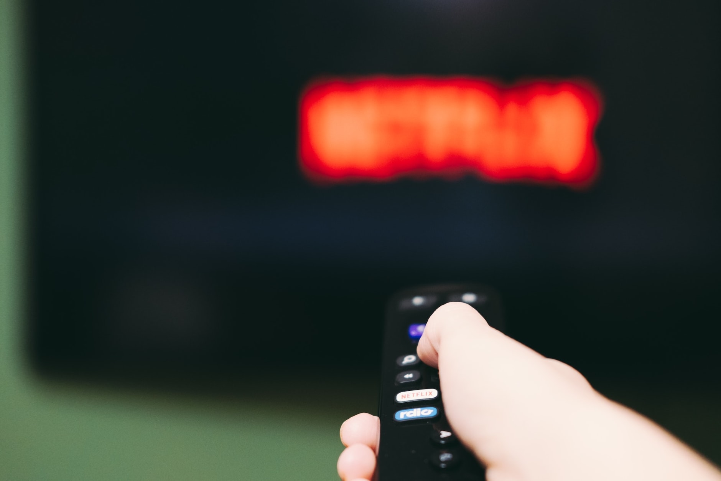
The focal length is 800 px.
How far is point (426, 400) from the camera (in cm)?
30.2
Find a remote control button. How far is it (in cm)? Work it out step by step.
Location: (416, 413)
Edge pixels: (394, 416), (438, 411)
Size in the image = √((438 − 394)² + (416 − 411)²) = 44 px
Physical size ≈ 1.6 cm
Distance from the camera = focal length × physical size / size in the image = 800 × 1.6 / 44 = 29.1 cm
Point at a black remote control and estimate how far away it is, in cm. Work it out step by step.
Location: (420, 390)
Edge pixels: (414, 480), (432, 286)
Size in the image = √((432 − 414)² + (480 − 286)²) = 195 px
Physical size ≈ 7.4 cm
Distance from the camera = focal length × physical size / size in the image = 800 × 7.4 / 195 = 30.4 cm
